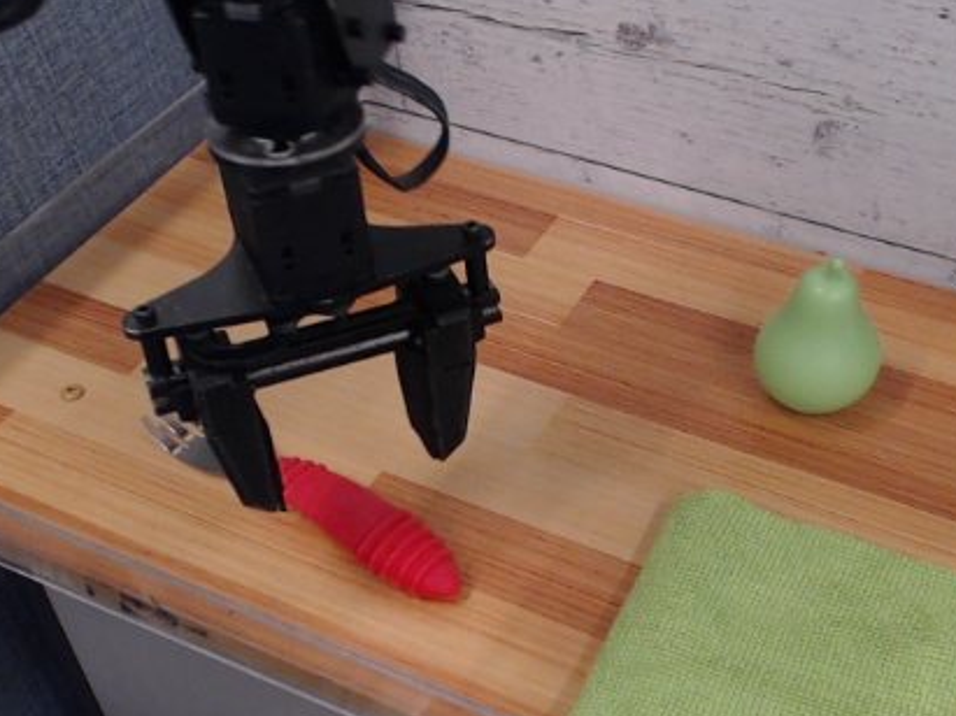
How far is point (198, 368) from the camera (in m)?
0.376
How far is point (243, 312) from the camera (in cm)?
37.0
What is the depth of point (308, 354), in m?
0.392
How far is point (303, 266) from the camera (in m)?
0.367
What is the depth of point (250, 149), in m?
0.344
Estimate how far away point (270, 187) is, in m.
0.351
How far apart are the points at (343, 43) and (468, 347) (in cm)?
9.8
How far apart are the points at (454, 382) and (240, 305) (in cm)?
6.5
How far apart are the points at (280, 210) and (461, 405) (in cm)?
8.4
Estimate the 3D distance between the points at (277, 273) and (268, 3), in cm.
7.0
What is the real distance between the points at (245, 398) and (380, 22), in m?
0.105
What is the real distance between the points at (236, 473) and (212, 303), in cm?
5.0
